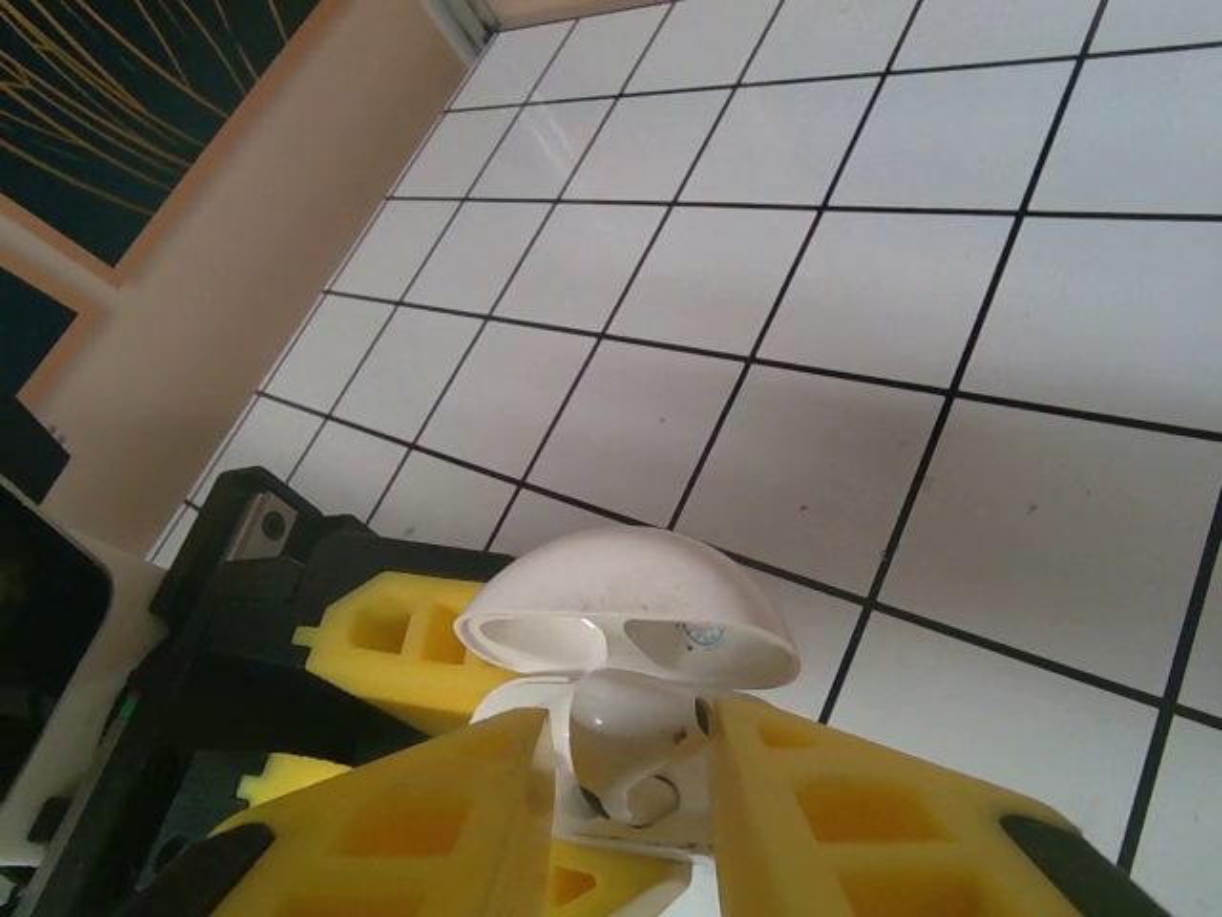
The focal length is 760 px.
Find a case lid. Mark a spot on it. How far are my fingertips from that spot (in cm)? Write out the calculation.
Where the fingertips would meet: pixel (627, 744), depth ≈ 9.3 cm
Case lid: pixel (638, 600), depth ≈ 9.4 cm
Forward = object depth - fingertip depth = 9.4 - 9.3 = 0.1 cm
Right of the fingertips ≈ 0.1 cm
Down from the fingertips ≈ -1.8 cm
Distance = sqrt(forward^2 + right^2 + down^2) = sqrt(0.1^2 + 0.1^2 + (-1.8)^2) = 1.8 cm
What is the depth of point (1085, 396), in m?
0.299
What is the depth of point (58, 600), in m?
0.106
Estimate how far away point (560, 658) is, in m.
0.109
